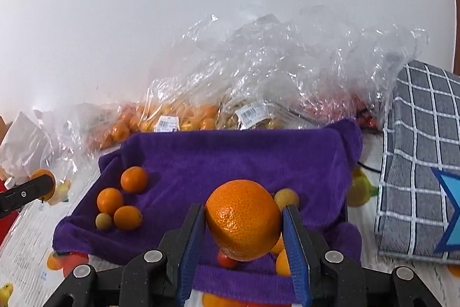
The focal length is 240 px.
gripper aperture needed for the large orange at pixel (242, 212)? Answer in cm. 3.5 centimeters
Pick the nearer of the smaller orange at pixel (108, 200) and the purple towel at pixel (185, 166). The smaller orange
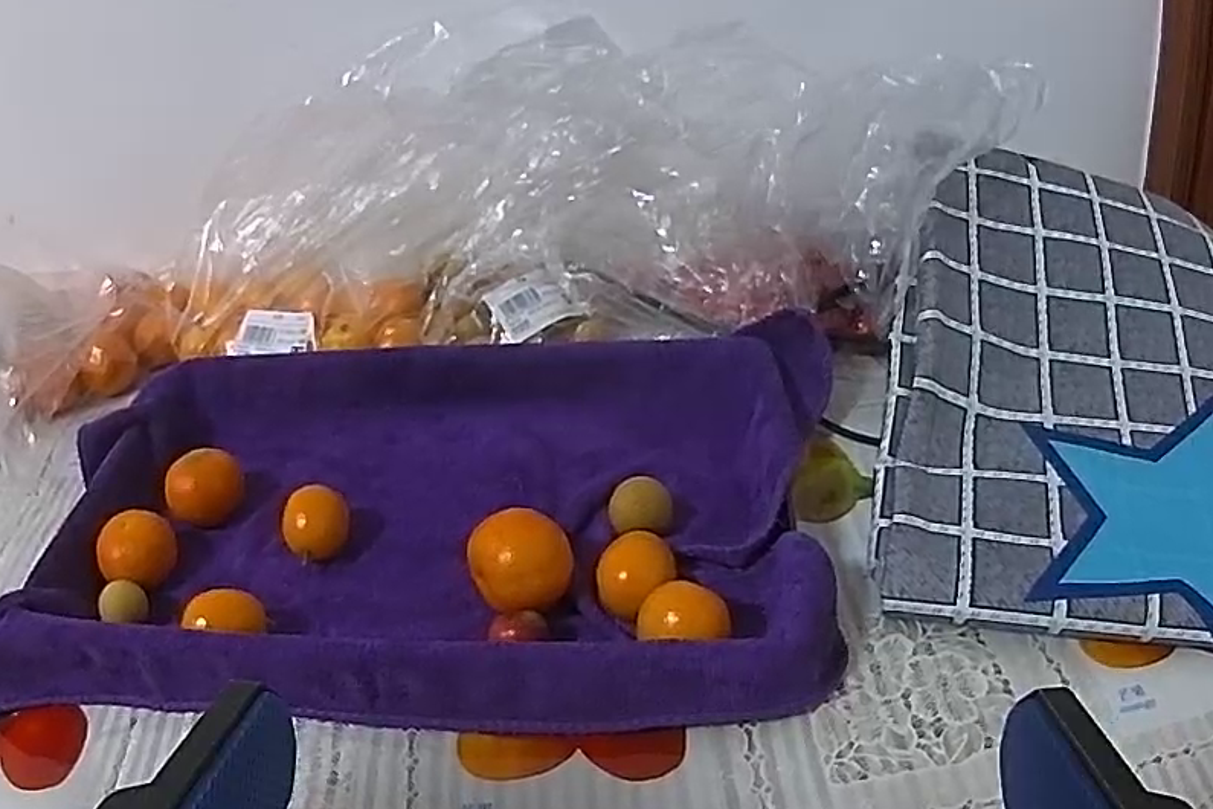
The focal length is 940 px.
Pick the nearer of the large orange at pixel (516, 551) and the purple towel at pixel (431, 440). The large orange
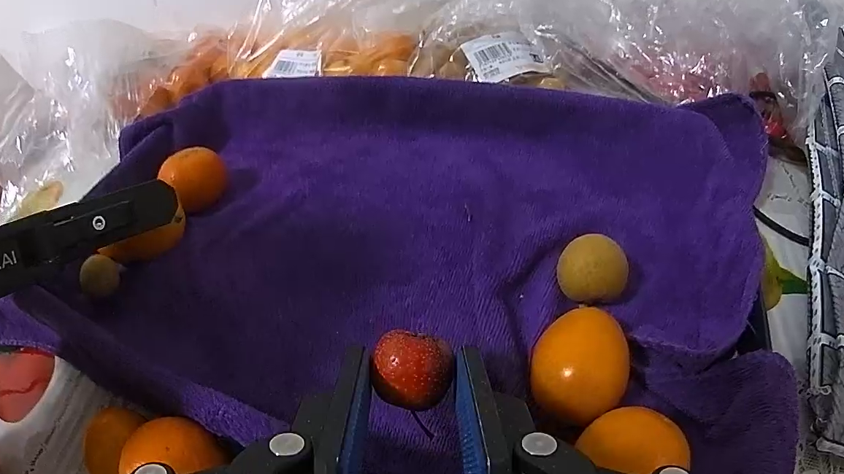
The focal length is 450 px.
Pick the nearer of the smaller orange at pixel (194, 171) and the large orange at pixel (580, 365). The large orange
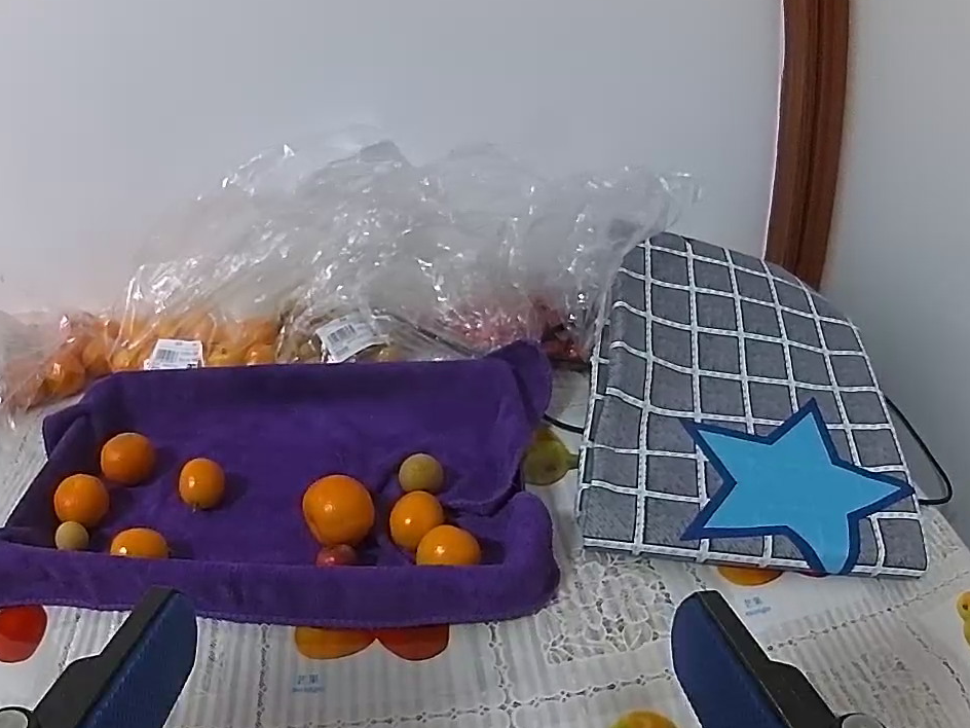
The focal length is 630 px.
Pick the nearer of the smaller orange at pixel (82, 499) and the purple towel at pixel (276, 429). The smaller orange
